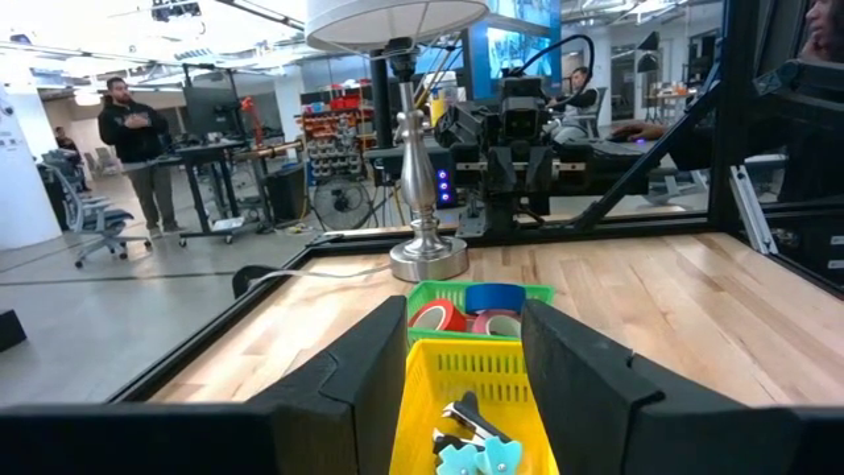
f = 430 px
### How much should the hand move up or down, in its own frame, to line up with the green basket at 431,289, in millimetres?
142 millimetres down

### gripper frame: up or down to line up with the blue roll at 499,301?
down

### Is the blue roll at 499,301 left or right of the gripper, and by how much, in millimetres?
55 millimetres right

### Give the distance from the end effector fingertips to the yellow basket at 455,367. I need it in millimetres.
227 millimetres

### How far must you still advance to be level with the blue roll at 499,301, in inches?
9.6 inches

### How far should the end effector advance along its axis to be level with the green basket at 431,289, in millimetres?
301 millimetres

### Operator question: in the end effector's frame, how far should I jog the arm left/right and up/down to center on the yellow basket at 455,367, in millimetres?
12 millimetres right, 145 millimetres down

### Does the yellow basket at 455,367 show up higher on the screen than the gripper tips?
no

